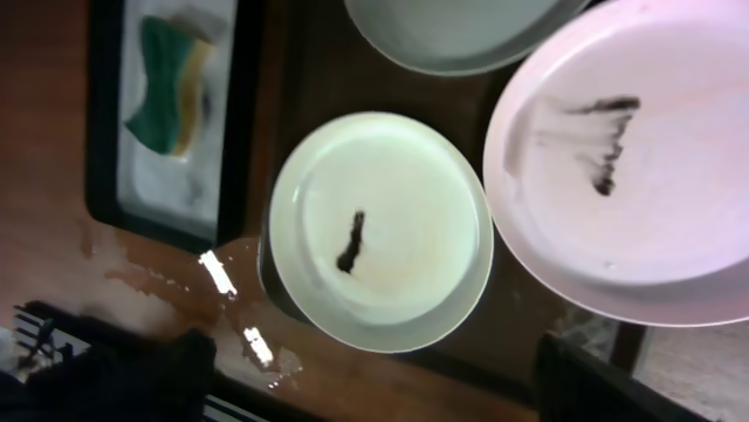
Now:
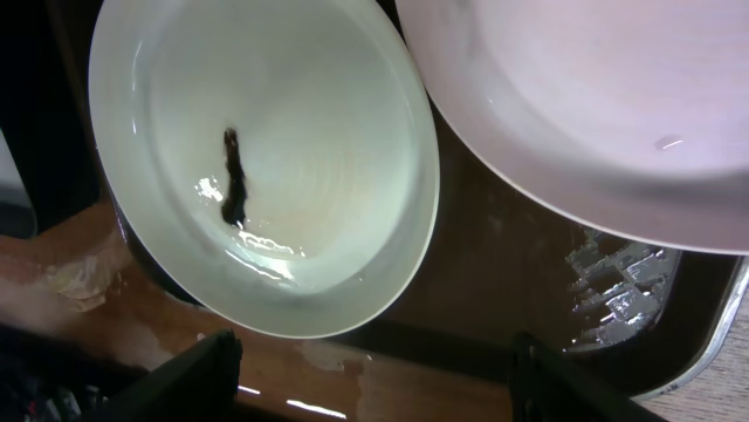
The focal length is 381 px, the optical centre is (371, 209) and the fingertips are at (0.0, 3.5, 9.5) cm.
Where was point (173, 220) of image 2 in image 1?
[298, 260]
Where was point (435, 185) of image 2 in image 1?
[488, 267]
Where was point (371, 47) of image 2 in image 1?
[461, 185]
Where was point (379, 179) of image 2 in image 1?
[449, 259]
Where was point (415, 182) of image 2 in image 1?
[472, 264]
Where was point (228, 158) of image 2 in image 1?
[353, 228]
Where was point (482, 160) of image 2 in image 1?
[517, 257]
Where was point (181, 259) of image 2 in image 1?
[300, 287]
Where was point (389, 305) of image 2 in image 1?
[441, 338]
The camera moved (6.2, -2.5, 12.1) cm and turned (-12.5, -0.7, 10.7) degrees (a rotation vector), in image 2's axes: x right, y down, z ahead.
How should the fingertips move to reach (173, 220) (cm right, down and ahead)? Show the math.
In image 1: (298, 260)
Lens distortion: small
Corrected for the turn = (298, 260) rotated by (12.5, 0.7, -10.7) degrees = (306, 189)
Parallax in x = 306 - 173 = 133 px
Pixels from centre = 306 - 371 = -65 px
Depth = (focal length × move right - pixels from centre × move ahead) / parallax = (381 × 6.2 - (-65) × 12.1) / 133 = (2362.2 - (-786.5)) / 133 = 3148.7 / 133 = 23.7 cm
Right of the camera = (x - centre x) × depth / focal length = (173 - 371) × 23.7 / 381 = -12.3 cm
Down from the camera = (y - centre y) × depth / focal length = (220 - 209) × 23.7 / 381 = 0.7 cm
From the fingertips = (right, down, depth) - fingertips = (-12.3, 0.7, 23.7) - (0.0, 3.5, 9.5) = (-12.3, -2.8, 14.2) cm
Would the fingertips close on that exact spot? no
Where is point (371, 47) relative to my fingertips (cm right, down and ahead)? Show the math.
In image 1: (461, 185)
Lens distortion: small
Corrected for the turn = (461, 185) rotated by (12.5, 0.7, -10.7) degrees = (456, 81)
Parallax in x = 456 - 371 = 85 px
Pixels from centre = 456 - 371 = 85 px
Depth = (focal length × move right - pixels from centre × move ahead) / parallax = (381 × 6.2 - 85 × 12.1) / 85 = (2362.2 - 1028.5) / 85 = 1333.7 / 85 = 15.7 cm
Right of the camera = (x - centre x) × depth / focal length = (371 - 371) × 15.7 / 381 = 0.0 cm
Down from the camera = (y - centre y) × depth / focal length = (47 - 209) × 15.7 / 381 = -6.7 cm
From the fingertips = (right, down, depth) - fingertips = (0.0, -6.7, 15.7) - (0.0, 3.5, 9.5) = (0.0, -10.2, 6.2) cm
Would the fingertips close on that exact spot? no
